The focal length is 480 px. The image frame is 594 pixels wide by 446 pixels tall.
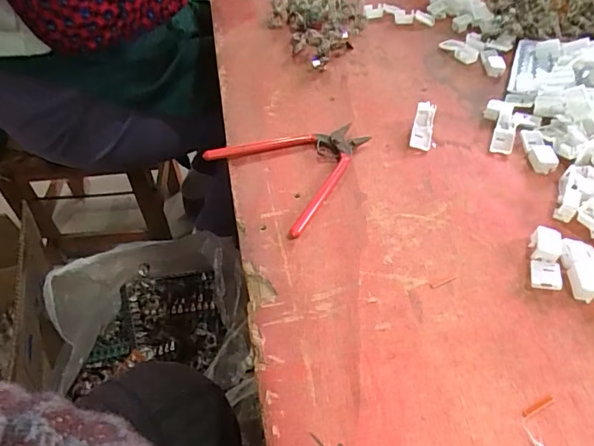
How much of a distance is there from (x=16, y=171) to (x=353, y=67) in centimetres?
69.2

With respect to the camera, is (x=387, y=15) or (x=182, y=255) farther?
(x=182, y=255)

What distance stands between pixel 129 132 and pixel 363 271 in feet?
1.870

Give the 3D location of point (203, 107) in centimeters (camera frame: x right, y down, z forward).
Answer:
(-16.2, -20.1, 83.7)

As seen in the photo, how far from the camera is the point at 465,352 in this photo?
1.005ft

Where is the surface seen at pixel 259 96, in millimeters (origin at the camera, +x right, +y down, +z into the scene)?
(-42, -141, 537)

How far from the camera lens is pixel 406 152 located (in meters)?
0.460

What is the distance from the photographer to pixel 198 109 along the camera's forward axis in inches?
33.25

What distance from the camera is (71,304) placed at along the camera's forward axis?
708 mm

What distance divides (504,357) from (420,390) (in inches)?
2.39

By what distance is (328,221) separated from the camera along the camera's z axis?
1.313 feet

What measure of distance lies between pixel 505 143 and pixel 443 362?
0.833 feet

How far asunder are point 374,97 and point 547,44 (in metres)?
0.233

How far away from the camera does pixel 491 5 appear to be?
27.51 inches

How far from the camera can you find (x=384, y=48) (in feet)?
2.076

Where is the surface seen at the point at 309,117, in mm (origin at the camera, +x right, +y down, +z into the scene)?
(13, -111, 503)

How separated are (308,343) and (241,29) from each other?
57.2 centimetres

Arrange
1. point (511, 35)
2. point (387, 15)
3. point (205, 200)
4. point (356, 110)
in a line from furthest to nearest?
1. point (205, 200)
2. point (387, 15)
3. point (511, 35)
4. point (356, 110)

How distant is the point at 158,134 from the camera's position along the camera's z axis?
83.7 centimetres

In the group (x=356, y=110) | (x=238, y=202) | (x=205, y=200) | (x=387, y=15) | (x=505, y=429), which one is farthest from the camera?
(x=205, y=200)

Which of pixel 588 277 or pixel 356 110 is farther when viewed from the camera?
pixel 356 110

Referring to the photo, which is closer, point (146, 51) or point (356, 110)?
point (356, 110)

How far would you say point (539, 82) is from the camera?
52.1 cm
